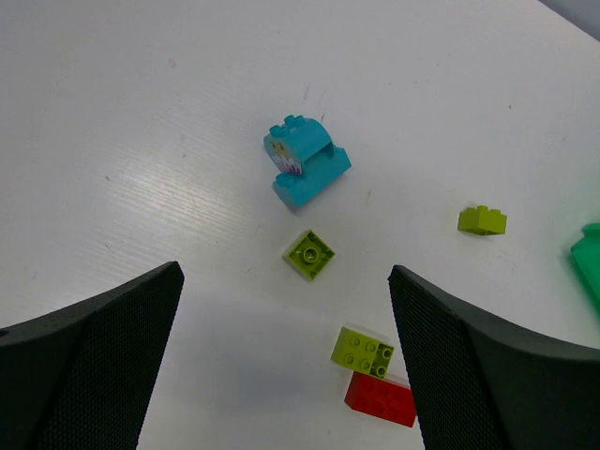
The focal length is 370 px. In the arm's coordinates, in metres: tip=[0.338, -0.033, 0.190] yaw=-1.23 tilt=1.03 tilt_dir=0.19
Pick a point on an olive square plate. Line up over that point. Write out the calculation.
Olive square plate: at (309, 254)
Where the gripper would land: (241, 273)
Offset right in the picture ~ 0.059 m
Offset up in the picture ~ 0.017 m
Picture right, in the arm's axes = (cos(yaw), sin(yaw)) = (cos(-1.23), sin(-1.23)) = (0.334, -0.942)
Picture up, in the arm's axes = (-sin(yaw), cos(yaw)) = (0.942, 0.334)
Move = offset right * picture right + offset up * picture up = 0.059 * (0.334, -0.942) + 0.017 * (0.942, 0.334) = (0.036, -0.050) m
New position = tip + move = (0.338, -0.033) + (0.036, -0.050) = (0.374, -0.083) m
Length of the move = sqrt(0.036**2 + (-0.050)**2) = 0.062 m
Already lined up (within 0.02 m)? 0.062 >= 0.02, so no
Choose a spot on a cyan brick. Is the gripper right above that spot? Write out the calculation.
Cyan brick: at (305, 161)
Where the gripper would land: (241, 273)
Offset right in the picture ~ 0.044 m
Offset up in the picture ~ 0.092 m
Picture right, in the arm's axes = (cos(yaw), sin(yaw)) = (cos(-1.23), sin(-1.23)) = (0.334, -0.942)
Picture up, in the arm's axes = (-sin(yaw), cos(yaw)) = (0.942, 0.334)
Move = offset right * picture right + offset up * picture up = 0.044 * (0.334, -0.942) + 0.092 * (0.942, 0.334) = (0.101, -0.011) m
New position = tip + move = (0.338, -0.033) + (0.101, -0.011) = (0.439, -0.044) m
Length of the move = sqrt(0.101**2 + (-0.011)**2) = 0.102 m
Lined up (within 0.02 m)? 0.102 >= 0.02, so no
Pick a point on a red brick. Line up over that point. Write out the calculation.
Red brick: at (380, 397)
Where the gripper would land: (241, 273)
Offset right in the picture ~ 0.125 m
Offset up in the picture ~ -0.109 m
Picture right, in the arm's axes = (cos(yaw), sin(yaw)) = (cos(-1.23), sin(-1.23)) = (0.334, -0.942)
Picture up, in the arm's axes = (-sin(yaw), cos(yaw)) = (0.942, 0.334)
Move = offset right * picture right + offset up * picture up = 0.125 * (0.334, -0.942) + (-0.109) * (0.942, 0.334) = (-0.061, -0.154) m
New position = tip + move = (0.338, -0.033) + (-0.061, -0.154) = (0.277, -0.187) m
Length of the move = sqrt((-0.061)**2 + (-0.154)**2) = 0.166 m
Already lined up (within 0.02 m)? 0.166 >= 0.02, so no
